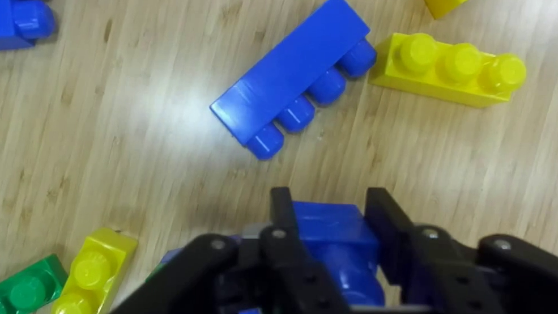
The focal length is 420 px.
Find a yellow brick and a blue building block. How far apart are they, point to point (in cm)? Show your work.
Yellow brick: pixel (427, 67), depth ~ 28.4 cm
Blue building block: pixel (326, 43), depth ~ 30.1 cm
Offset across the image ~ 7.0 cm
Depth offset = 30.1 - 28.4 = 1.7 cm
Total distance = sqrt(offset across the image**2 + depth offset**2) = sqrt(7.0**2 + 1.7**2) = 7.2 cm
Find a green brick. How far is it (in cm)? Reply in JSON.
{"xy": [32, 288], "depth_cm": 28.8}
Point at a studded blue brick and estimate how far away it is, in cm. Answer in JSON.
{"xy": [339, 238], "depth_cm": 14.9}
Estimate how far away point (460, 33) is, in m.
0.344
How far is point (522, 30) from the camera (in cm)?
34.9
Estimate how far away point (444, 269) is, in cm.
10.1
